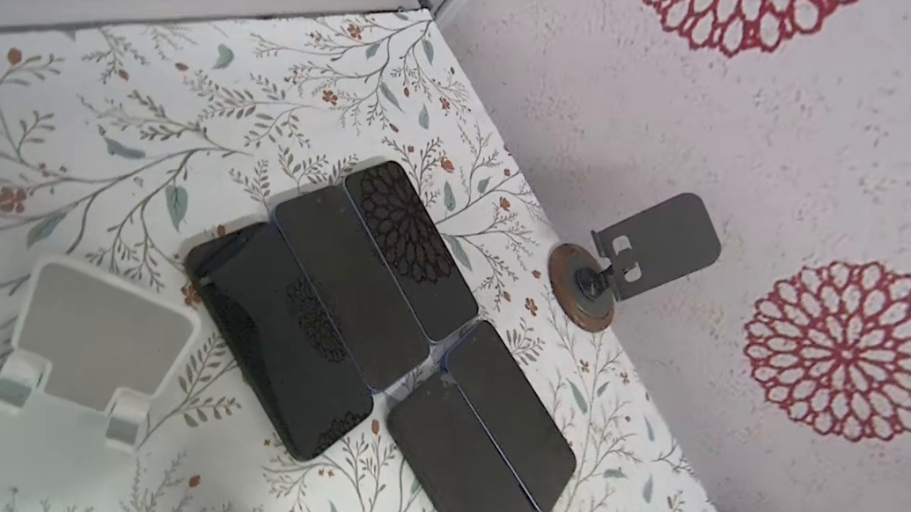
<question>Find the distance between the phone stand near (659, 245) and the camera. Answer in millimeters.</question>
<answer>550 millimeters</answer>
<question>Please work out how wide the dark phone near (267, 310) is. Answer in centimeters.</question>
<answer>6.9 centimeters</answer>
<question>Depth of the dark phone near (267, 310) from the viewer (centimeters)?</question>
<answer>38.9 centimeters</answer>
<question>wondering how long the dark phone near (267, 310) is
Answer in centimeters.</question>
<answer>14.6 centimeters</answer>
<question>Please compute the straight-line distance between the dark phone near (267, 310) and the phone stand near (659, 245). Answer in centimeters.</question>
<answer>36.6 centimeters</answer>
